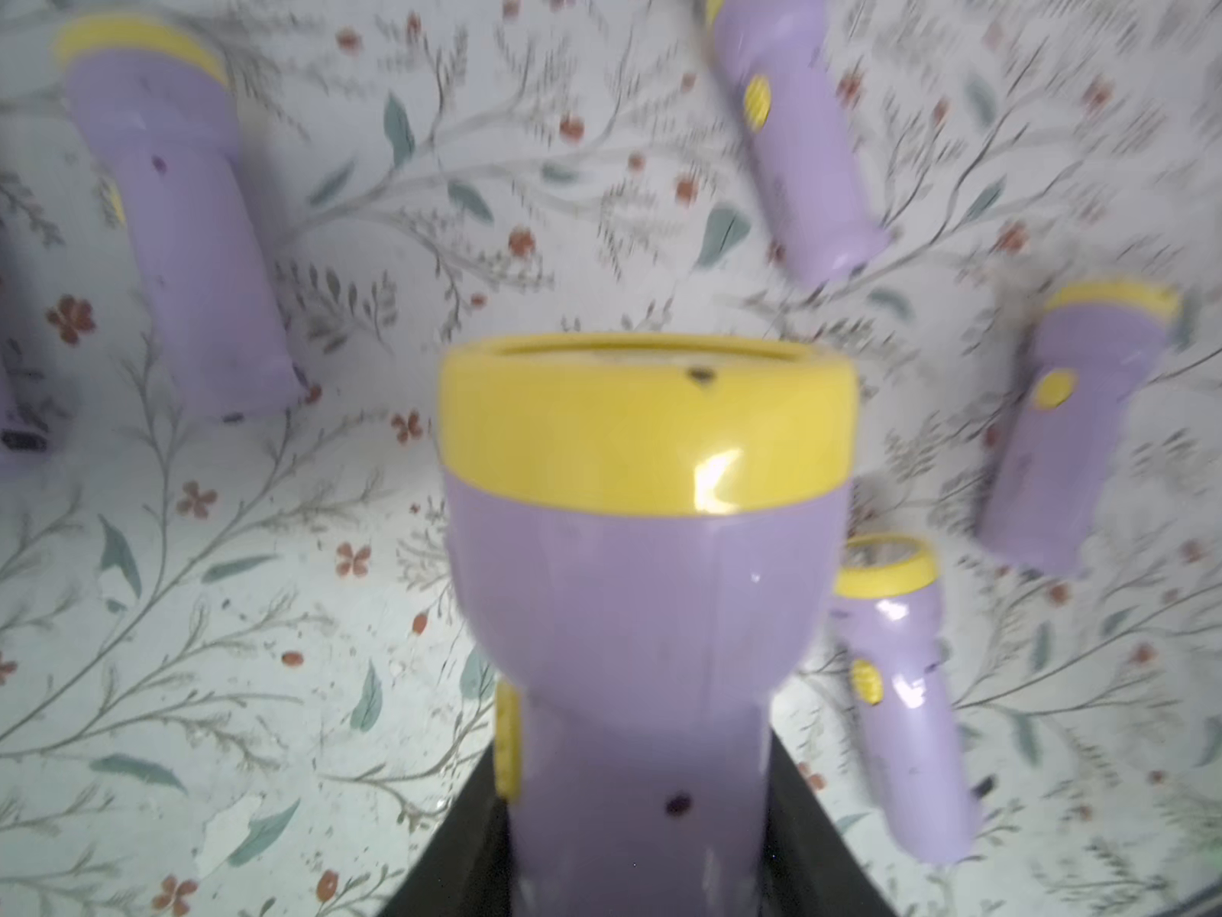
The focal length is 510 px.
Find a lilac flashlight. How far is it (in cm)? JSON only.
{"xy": [887, 590], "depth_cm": 19.0}
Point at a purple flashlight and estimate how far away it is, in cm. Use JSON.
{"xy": [1101, 332], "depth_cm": 22.0}
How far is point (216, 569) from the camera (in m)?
0.196
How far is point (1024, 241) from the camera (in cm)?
24.4
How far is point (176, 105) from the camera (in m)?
0.169
